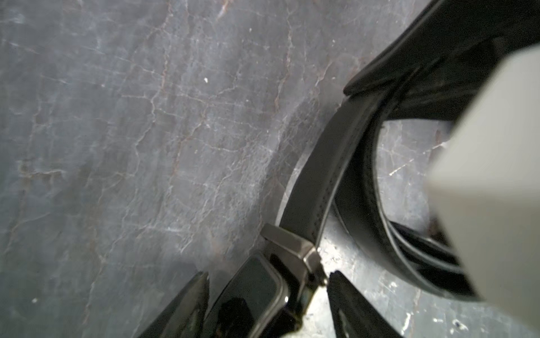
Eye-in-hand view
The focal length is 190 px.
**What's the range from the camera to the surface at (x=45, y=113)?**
That's 103 millimeters.

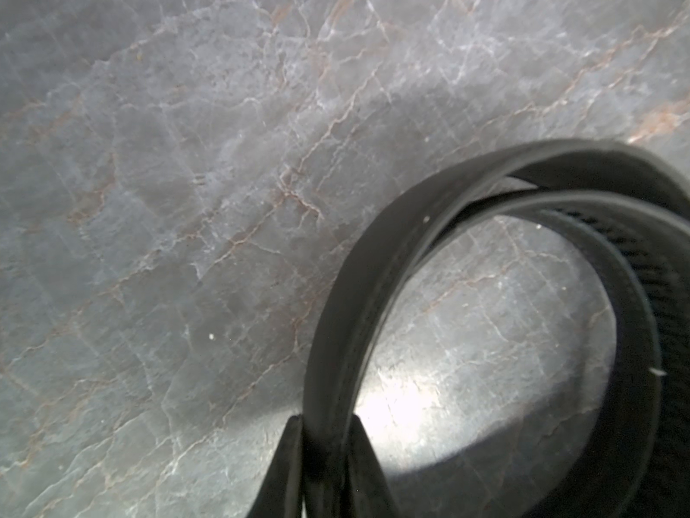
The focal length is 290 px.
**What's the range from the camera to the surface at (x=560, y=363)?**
That's 132 millimeters.

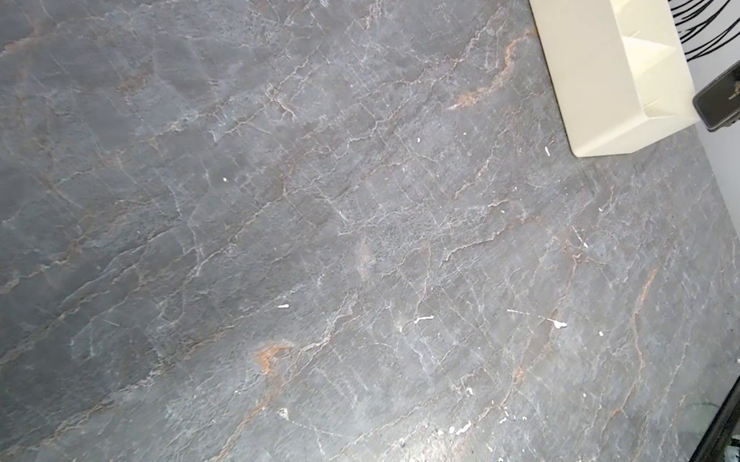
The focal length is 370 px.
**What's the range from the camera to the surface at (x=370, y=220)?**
That's 249 millimeters.

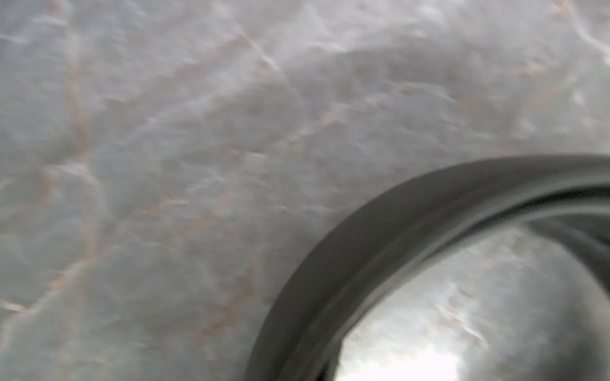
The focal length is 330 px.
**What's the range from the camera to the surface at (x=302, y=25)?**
That's 93 millimeters.

